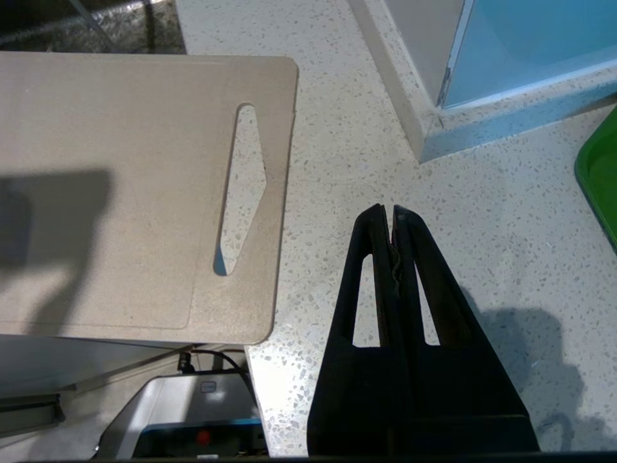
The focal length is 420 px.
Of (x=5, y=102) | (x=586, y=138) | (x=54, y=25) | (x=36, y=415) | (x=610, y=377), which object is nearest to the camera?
(x=610, y=377)

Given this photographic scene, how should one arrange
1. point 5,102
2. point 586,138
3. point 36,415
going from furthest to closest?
point 36,415
point 5,102
point 586,138

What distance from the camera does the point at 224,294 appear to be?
32.4 centimetres

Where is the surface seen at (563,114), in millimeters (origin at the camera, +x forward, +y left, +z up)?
(333, -221, 101)

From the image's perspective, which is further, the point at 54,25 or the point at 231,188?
the point at 54,25

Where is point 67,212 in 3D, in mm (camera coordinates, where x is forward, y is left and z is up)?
(360, 198, 16)

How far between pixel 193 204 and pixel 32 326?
5.89 inches

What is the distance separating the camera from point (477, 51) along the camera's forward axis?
249 mm

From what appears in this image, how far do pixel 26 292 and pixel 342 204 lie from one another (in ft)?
0.843

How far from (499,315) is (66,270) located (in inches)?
13.30

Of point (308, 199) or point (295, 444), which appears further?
point (308, 199)

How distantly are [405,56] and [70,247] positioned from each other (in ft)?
1.018

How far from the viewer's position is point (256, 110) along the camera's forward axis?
375 mm

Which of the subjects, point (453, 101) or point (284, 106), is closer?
point (453, 101)

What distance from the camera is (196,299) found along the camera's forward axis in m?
0.324

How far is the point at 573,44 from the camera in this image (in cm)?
26.8

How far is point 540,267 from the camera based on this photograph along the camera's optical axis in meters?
0.303

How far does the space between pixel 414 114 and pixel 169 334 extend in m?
0.250

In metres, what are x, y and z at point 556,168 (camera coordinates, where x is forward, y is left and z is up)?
(0.328, -0.211, 0.054)

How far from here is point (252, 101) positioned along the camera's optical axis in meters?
0.378

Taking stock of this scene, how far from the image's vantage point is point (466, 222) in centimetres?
32.2

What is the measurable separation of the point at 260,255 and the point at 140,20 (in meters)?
0.661

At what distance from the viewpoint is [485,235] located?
31.7 centimetres
